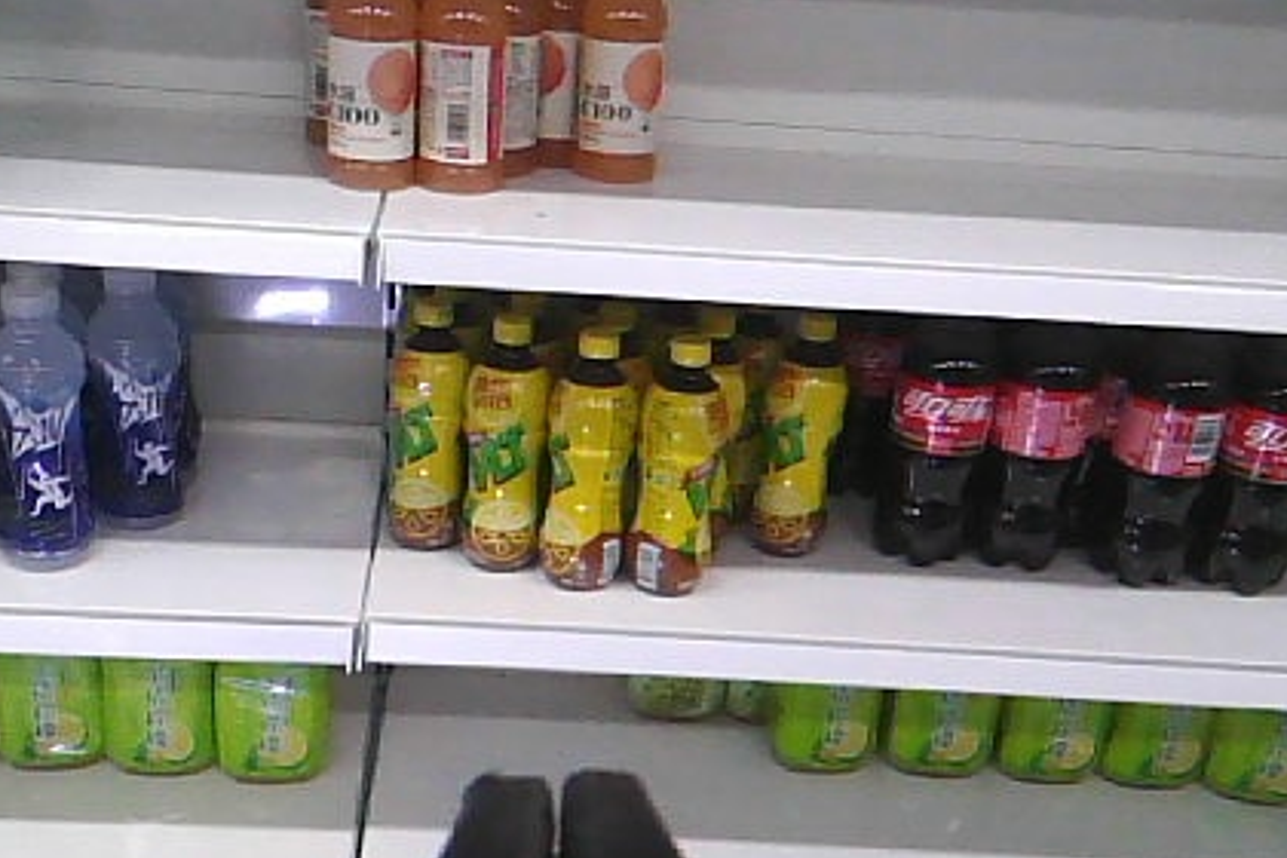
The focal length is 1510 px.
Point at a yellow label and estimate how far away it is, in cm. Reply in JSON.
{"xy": [810, 393], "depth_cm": 120.7}
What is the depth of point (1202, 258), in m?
1.082
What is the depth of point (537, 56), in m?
1.147
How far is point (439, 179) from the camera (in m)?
1.107
